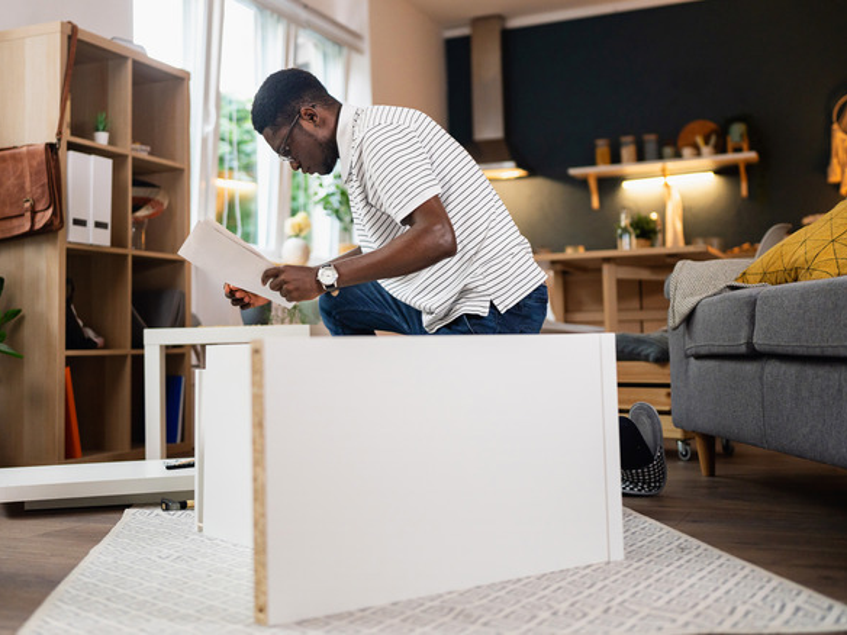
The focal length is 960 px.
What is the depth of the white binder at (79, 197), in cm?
314.6
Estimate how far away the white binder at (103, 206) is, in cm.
324.2
